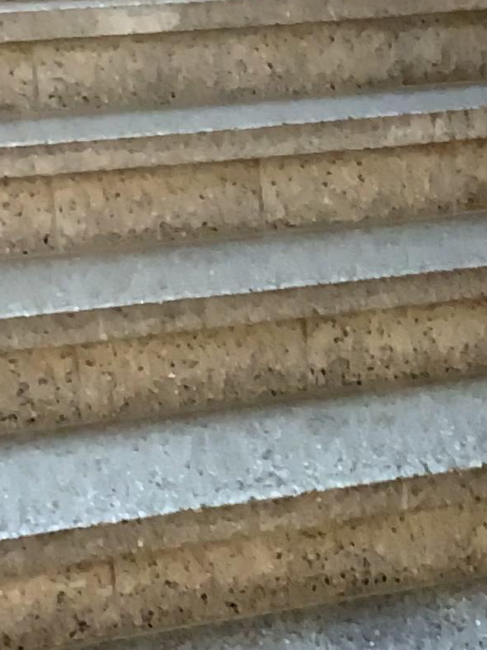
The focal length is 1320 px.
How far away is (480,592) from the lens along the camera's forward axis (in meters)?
1.56

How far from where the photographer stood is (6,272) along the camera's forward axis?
193cm

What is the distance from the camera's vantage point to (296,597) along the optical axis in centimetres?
155

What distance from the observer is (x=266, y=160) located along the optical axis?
2007 mm

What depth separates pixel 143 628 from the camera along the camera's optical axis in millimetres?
1529

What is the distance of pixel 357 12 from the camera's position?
229 centimetres

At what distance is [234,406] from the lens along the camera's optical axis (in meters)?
1.77

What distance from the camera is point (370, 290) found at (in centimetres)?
177

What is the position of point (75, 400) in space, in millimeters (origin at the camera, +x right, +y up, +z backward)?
(-219, -100, -1753)

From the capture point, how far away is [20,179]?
196cm

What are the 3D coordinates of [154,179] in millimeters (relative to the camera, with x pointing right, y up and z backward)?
(-128, 213, -1988)

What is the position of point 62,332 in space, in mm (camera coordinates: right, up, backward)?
(-231, -12, -1732)
